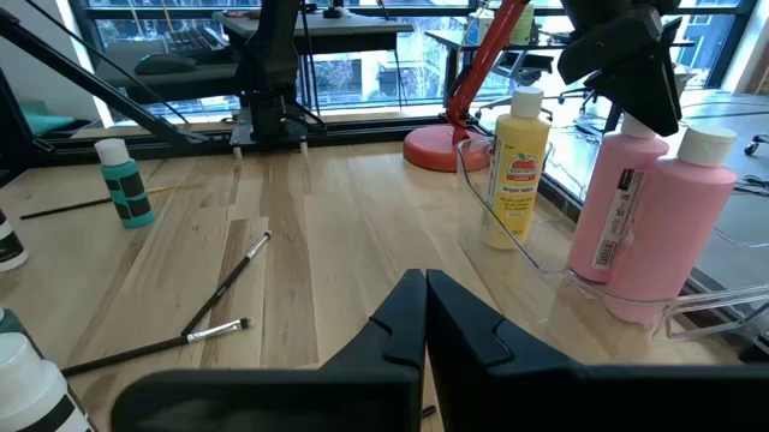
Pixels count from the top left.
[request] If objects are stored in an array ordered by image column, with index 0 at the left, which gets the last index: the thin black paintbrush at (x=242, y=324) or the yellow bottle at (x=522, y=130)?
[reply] the yellow bottle
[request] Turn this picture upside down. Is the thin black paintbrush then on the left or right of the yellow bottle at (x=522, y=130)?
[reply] right
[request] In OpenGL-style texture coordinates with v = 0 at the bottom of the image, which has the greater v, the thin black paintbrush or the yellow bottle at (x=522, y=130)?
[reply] the yellow bottle
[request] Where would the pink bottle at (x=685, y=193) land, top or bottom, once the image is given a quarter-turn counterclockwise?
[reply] top
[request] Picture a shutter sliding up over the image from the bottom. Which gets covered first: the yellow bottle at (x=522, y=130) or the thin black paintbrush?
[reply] the thin black paintbrush
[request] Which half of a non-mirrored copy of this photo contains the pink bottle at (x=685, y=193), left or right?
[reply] right
